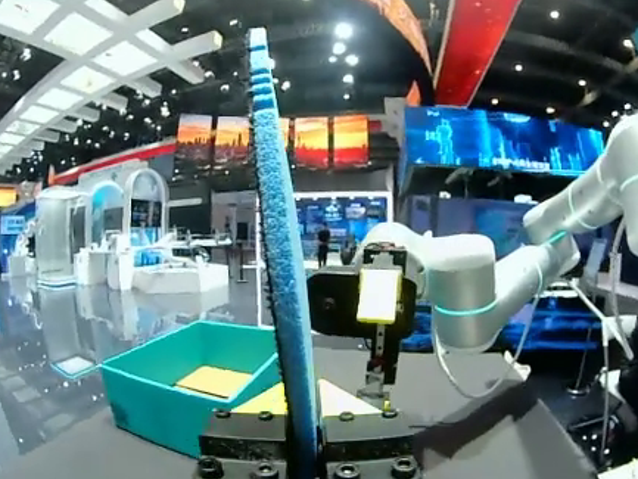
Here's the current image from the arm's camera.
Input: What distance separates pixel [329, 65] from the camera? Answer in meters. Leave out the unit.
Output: 5.47
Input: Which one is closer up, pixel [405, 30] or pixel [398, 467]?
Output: pixel [398, 467]
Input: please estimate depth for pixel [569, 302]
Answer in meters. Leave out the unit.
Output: 1.92
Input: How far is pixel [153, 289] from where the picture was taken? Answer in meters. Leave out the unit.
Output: 5.44
